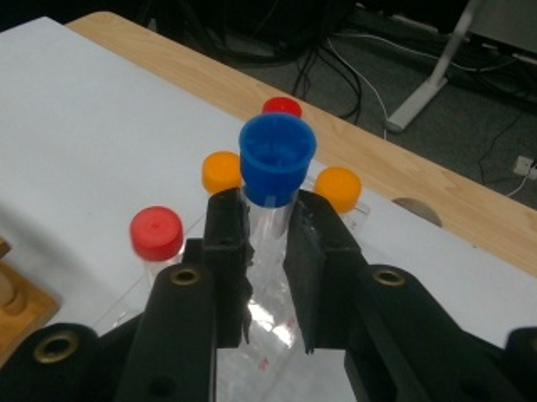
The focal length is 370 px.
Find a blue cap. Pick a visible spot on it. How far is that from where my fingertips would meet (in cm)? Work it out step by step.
Where the fingertips would meet: pixel (258, 228), depth: about 11.2 cm
Blue cap: pixel (277, 141), depth: about 7.1 cm
Ahead = object depth - fingertip depth = 7.1 - 11.2 = -4.1 cm
Right of the fingertips: about 0.0 cm
Down from the fingertips: about -2.0 cm
Straight-line distance = sqrt(ahead^2 + right^2 + down^2) = sqrt((-4.1)^2 + 0.0^2 + (-2.0)^2) = 4.6 cm
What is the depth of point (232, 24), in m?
1.472
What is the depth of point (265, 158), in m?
0.072
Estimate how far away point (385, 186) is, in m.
0.353
